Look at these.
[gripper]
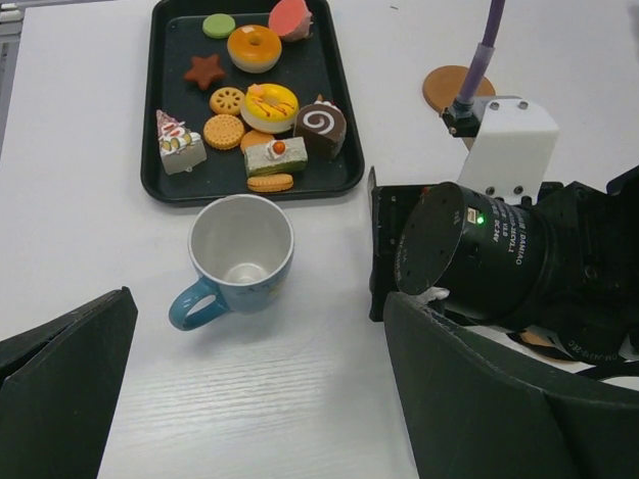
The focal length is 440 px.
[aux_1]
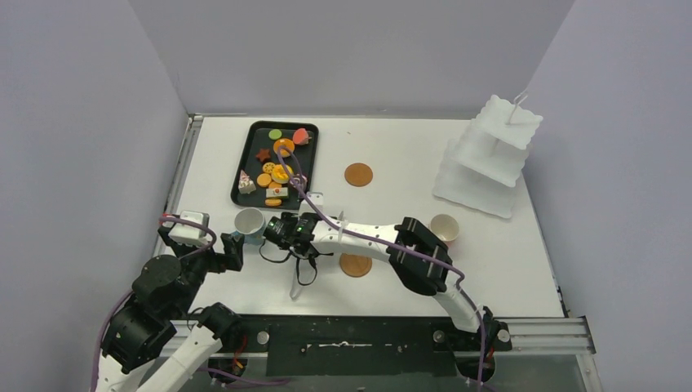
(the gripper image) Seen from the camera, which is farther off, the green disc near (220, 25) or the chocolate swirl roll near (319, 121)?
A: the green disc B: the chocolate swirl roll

A

